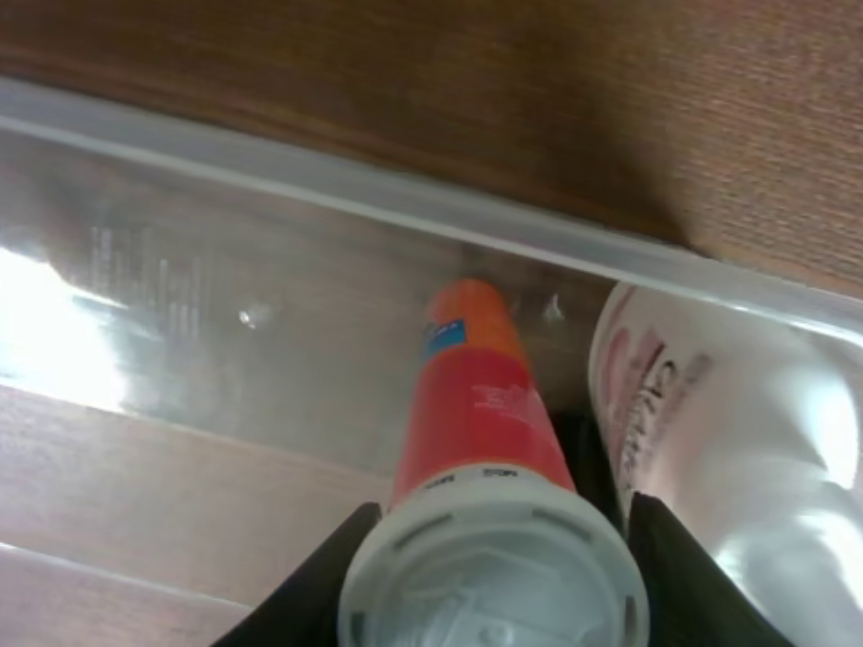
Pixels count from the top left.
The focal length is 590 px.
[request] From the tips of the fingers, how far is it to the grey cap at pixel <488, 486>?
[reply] Roughly 0.028m
